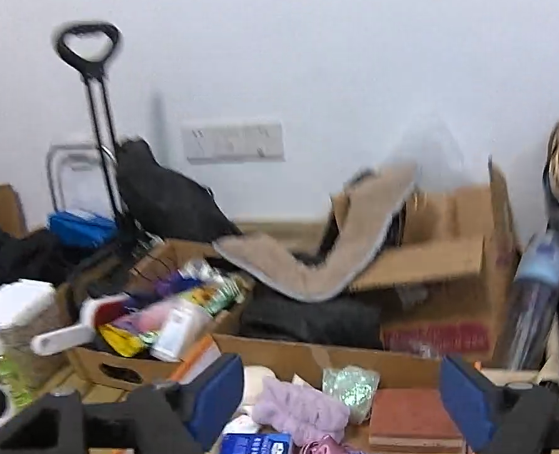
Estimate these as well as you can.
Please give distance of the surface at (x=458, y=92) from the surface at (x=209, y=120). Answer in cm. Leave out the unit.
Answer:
57.3
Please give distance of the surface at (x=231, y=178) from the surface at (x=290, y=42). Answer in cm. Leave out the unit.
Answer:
35.6
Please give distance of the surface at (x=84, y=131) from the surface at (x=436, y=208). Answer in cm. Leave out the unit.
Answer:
96.2
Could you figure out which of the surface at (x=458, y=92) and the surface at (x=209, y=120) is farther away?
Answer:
surface at (x=209, y=120)
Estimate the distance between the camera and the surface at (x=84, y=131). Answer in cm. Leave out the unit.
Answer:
122.2
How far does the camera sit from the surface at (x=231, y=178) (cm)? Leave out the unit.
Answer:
112.7
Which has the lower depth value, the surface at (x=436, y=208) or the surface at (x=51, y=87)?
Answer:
surface at (x=436, y=208)
